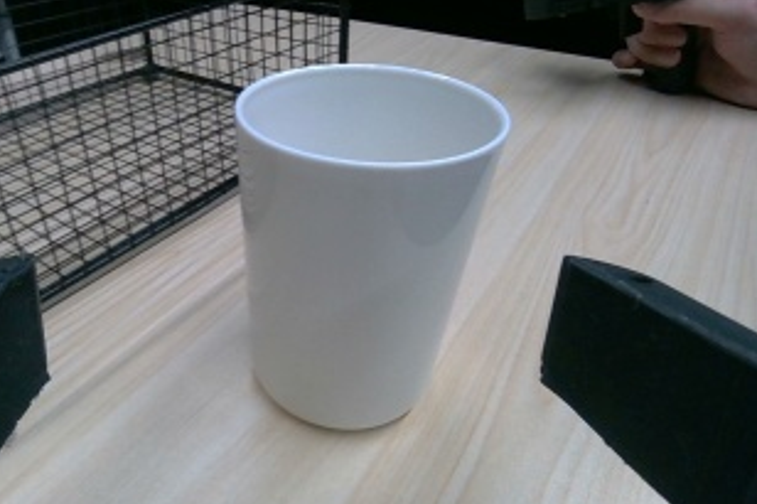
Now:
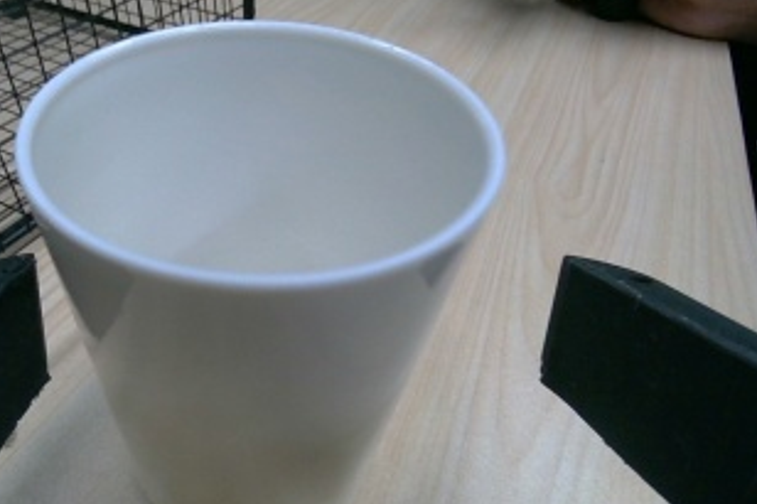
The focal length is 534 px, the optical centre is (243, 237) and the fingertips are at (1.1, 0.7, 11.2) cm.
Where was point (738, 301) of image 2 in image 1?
out of view
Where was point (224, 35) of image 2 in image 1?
[318, 76]
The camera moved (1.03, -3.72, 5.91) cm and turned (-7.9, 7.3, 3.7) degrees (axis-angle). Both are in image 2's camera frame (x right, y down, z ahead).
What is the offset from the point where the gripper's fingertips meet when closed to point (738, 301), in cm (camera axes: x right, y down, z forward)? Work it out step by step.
In image 1: out of view, so can't triangulate
Estimated depth ≈ 18.7 cm
Right of the camera ≈ 17.5 cm
Down from the camera ≈ 2.3 cm
Offset = (right, down, depth) − fingertips = (17.5, 2.3, 18.7) − (1.1, 0.7, 11.2) = (16.4, 1.6, 7.5) cm
Would the fingertips close on that exact spot? no
